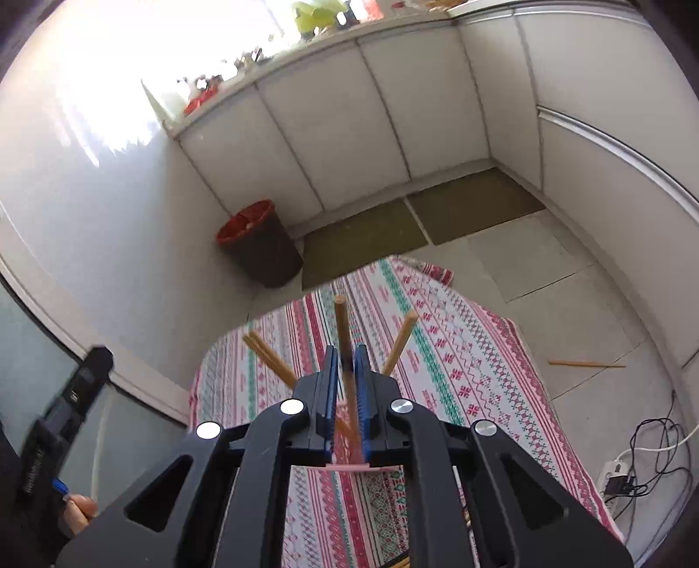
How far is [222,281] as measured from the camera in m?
0.959

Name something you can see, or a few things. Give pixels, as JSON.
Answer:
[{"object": "power strip", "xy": [625, 472]}]

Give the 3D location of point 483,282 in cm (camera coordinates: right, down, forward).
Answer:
(41.0, -2.0, 72.3)

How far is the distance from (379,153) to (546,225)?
711 millimetres

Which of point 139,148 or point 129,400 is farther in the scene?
point 139,148

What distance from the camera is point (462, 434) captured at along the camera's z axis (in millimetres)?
66

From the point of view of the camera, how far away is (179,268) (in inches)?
29.72

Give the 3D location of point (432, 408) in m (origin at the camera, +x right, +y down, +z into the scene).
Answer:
(0.116, 0.158, 0.320)

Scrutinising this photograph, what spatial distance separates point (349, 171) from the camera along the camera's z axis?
1.056 meters

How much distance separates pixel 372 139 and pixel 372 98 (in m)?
0.174

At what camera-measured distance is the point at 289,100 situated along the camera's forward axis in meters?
0.817

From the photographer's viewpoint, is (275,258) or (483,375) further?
(275,258)

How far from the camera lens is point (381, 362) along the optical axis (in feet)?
1.313

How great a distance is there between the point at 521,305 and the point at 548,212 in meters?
0.459

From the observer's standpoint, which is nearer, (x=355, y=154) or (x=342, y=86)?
(x=342, y=86)

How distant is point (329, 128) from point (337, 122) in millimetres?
41

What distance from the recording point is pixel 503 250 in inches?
29.95

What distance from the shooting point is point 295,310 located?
54.1cm
